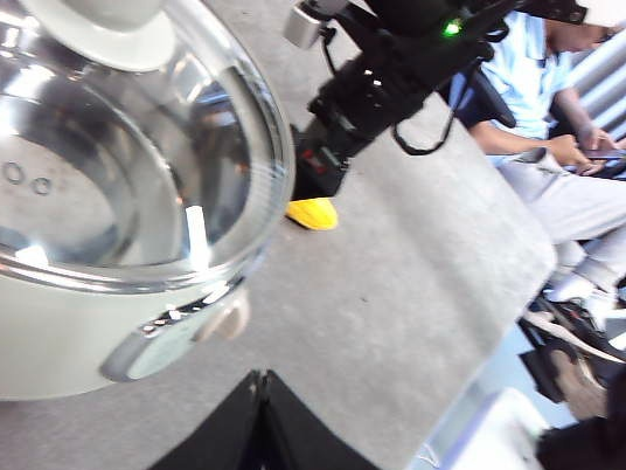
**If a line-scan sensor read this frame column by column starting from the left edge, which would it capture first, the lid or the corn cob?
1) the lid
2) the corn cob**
1

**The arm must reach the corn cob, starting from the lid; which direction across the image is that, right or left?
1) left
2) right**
2

